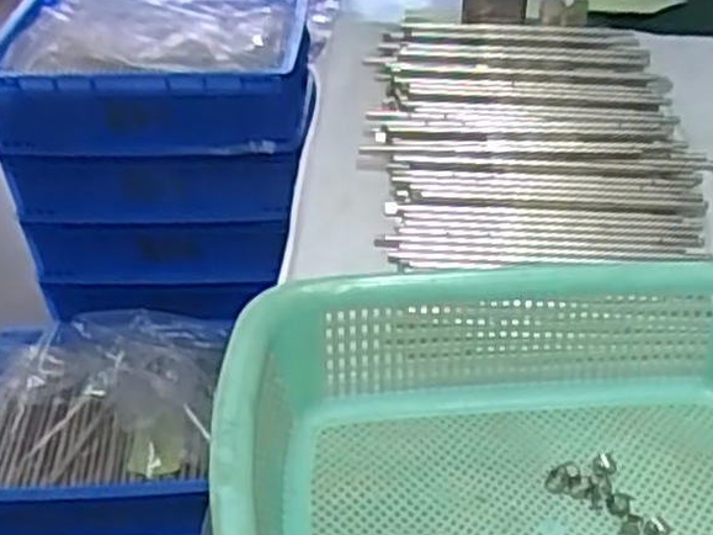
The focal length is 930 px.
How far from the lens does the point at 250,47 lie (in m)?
1.25

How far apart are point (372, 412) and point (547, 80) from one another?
0.40m

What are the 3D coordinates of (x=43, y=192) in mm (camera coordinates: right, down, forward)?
(-414, -95, 1286)

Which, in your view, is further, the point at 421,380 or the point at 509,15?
the point at 509,15

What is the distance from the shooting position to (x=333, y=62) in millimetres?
904

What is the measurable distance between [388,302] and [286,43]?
861 mm

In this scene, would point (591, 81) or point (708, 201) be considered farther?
point (591, 81)

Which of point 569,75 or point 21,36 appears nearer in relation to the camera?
point 569,75

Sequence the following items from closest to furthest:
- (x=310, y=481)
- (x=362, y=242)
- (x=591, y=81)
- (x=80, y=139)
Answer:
(x=310, y=481) → (x=362, y=242) → (x=591, y=81) → (x=80, y=139)

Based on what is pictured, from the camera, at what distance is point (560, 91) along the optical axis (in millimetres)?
767

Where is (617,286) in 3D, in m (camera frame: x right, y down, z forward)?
(0.138, 0.010, 0.483)

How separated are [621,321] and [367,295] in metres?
0.14

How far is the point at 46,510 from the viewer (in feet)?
3.48

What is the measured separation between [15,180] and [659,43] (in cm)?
84.2

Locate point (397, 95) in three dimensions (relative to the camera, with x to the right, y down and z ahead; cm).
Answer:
(3.5, -14.0, 78.9)

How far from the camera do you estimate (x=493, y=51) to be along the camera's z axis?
0.83m

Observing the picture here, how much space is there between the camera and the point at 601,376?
506mm

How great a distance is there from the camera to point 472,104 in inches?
29.82

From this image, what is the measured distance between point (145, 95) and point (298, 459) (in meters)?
0.84

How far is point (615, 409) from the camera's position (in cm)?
49.4

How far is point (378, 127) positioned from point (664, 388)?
328mm

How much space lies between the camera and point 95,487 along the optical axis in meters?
1.04

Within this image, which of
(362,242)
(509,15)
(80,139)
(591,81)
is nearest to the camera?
(362,242)
